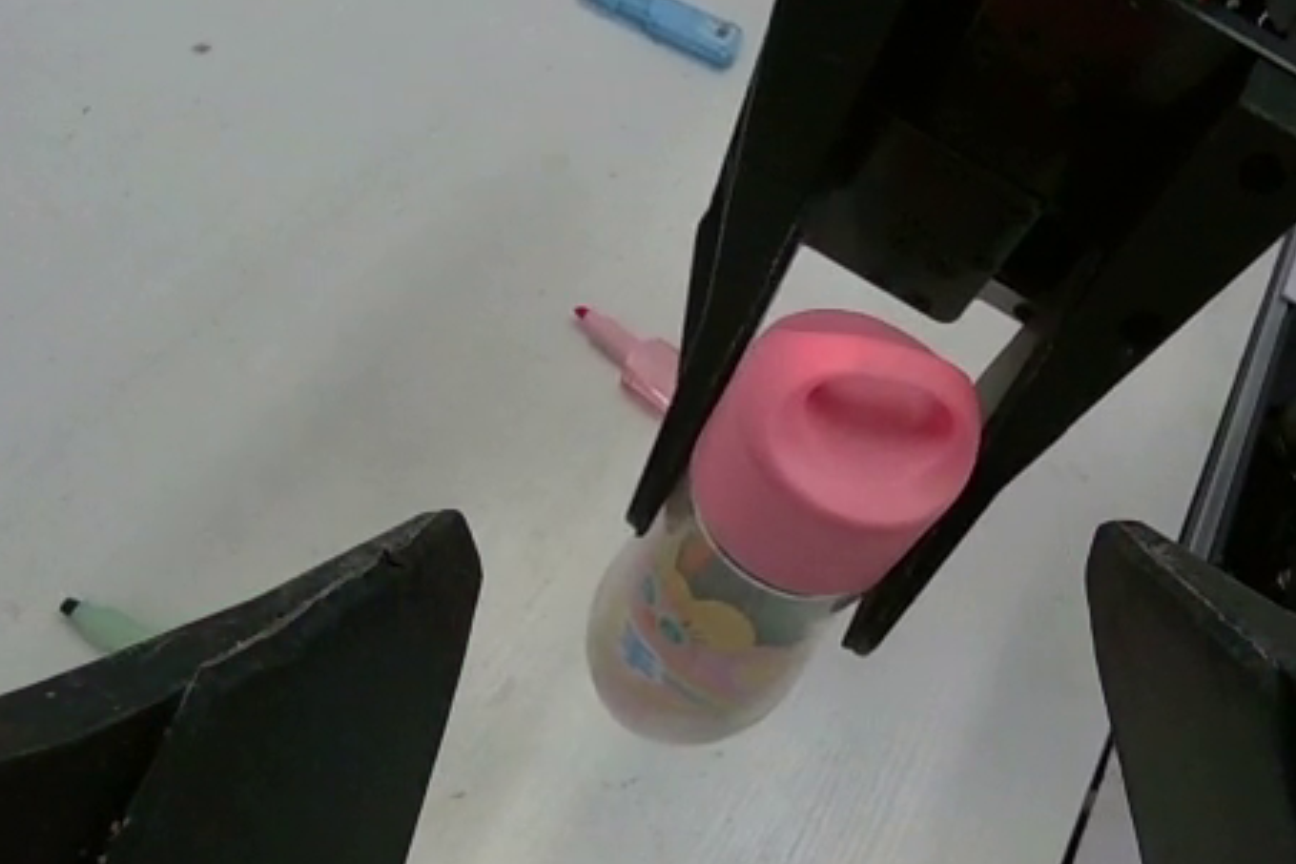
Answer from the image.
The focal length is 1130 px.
Question: Given the rounded pink cap and the pink marker located at (650, 361), return the one farther from the camera.
Answer: the pink marker

Question: How wide do my fingers need to spread to hold the rounded pink cap in cm?
Answer: 3.8 cm

